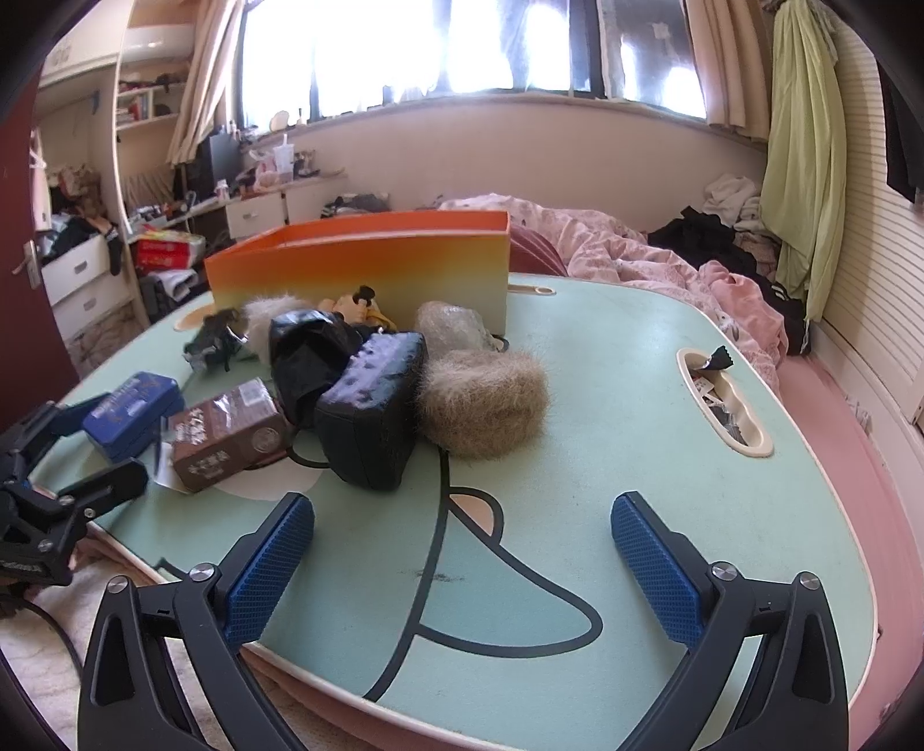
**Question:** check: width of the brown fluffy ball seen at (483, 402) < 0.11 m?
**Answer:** Yes

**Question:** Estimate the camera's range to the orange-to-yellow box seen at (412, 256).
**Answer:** Around 0.202 m

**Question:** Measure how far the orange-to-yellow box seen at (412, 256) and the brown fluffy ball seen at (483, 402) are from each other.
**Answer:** Around 0.116 m

